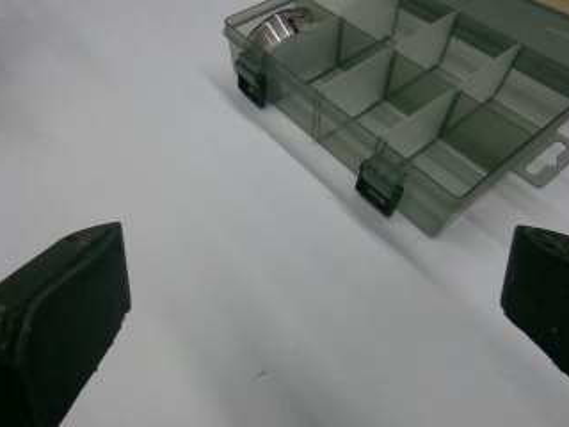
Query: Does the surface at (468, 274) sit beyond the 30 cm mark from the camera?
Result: No.
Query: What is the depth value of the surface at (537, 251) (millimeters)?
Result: The depth of the surface at (537, 251) is 78 mm.
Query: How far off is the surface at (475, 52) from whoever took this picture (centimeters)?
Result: Seen from the camera, the surface at (475, 52) lies at a depth of 26.9 cm.
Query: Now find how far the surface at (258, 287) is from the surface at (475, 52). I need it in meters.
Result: A string stretched from the surface at (475, 52) to the surface at (258, 287) would measure 0.221 m.
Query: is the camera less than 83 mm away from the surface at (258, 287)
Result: No.
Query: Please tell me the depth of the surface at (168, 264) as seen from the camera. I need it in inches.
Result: The camera sees the surface at (168, 264) at a depth of 8.2 in.
